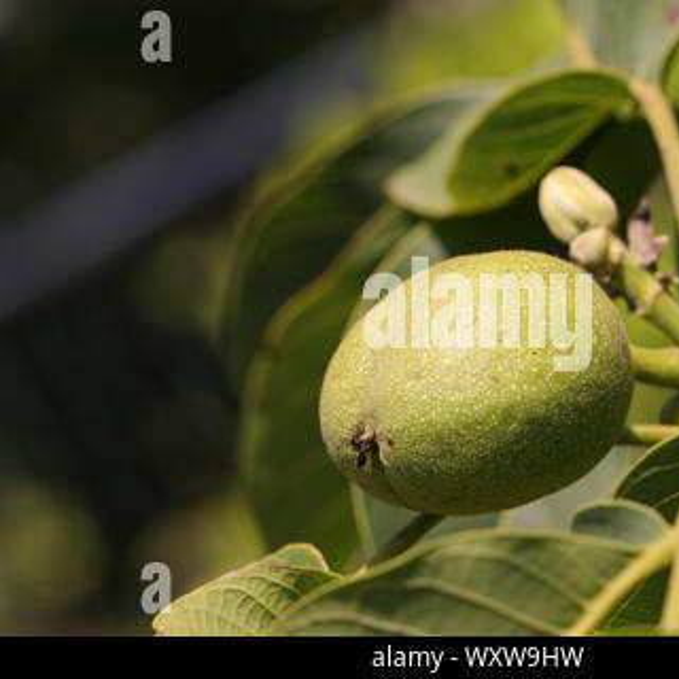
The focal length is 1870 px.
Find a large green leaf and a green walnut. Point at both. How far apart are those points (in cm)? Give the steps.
Large green leaf: pixel (469, 586), depth ≈ 24.4 cm
Green walnut: pixel (478, 385), depth ≈ 26.5 cm
Offset across the image ≈ 2.6 cm
Depth offset = 26.5 - 24.4 = 2.1 cm
Straight-line distance = √(offset across the image² + depth offset²) = √(2.6² + 2.1²) = 3.3 cm
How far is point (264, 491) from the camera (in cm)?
39.5
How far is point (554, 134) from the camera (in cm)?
34.9
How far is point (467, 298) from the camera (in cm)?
27.1
